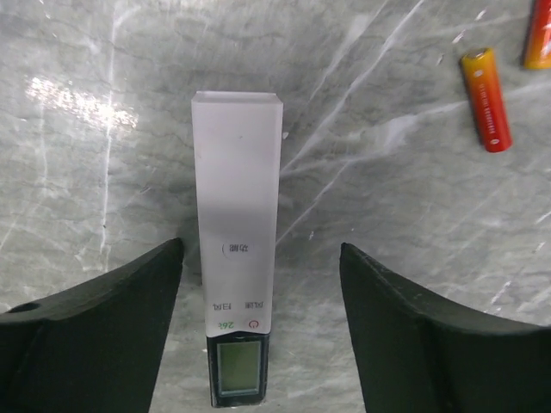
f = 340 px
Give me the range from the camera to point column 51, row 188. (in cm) 13.4 centimetres
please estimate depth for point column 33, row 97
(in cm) 11.8 centimetres
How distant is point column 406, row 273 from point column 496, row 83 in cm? 9.7 centimetres
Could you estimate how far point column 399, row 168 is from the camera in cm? 14.9 centimetres
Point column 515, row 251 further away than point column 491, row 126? yes
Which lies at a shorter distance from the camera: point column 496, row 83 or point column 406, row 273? point column 496, row 83
